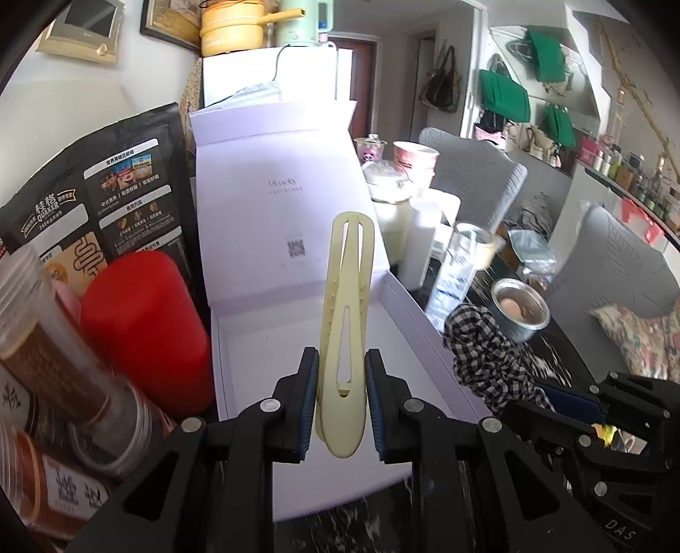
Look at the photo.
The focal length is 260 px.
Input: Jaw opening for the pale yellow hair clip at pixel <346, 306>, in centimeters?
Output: Roughly 2.0 centimeters.
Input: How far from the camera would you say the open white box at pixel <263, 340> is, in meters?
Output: Roughly 0.301 meters.
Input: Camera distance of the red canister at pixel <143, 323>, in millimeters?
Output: I'd estimate 143 millimeters.
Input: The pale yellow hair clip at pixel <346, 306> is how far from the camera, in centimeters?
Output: The camera is 12.0 centimeters from the pale yellow hair clip at pixel <346, 306>.
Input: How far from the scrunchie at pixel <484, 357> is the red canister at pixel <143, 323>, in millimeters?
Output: Approximately 209 millimeters.
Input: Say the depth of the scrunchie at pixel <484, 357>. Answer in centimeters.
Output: Around 11.0 centimeters.
